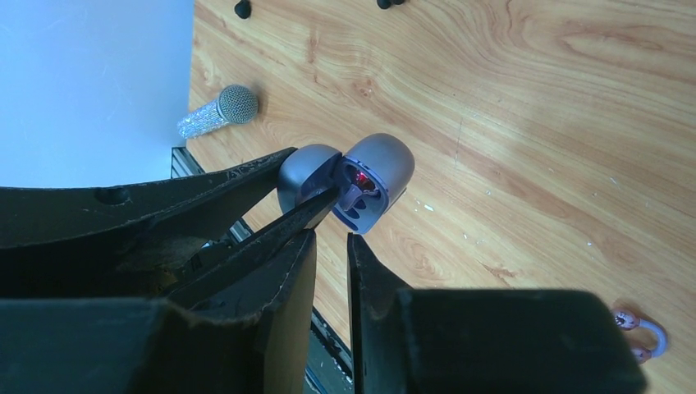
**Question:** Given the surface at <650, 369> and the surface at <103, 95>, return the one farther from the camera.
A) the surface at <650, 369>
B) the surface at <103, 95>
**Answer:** B)

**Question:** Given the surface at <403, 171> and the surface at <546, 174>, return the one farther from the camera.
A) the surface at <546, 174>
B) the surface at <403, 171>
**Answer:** A)

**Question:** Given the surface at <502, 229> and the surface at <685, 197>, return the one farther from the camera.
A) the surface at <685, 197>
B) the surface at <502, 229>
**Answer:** B)

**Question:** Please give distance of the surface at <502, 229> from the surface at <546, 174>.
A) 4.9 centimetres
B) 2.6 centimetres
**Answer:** A)

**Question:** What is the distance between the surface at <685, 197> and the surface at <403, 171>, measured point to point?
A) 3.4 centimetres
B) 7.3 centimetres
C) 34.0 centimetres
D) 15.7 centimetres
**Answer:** D)

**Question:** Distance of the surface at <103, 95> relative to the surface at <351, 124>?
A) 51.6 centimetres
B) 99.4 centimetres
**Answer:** A)

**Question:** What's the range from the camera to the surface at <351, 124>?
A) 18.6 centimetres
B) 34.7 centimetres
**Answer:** B)

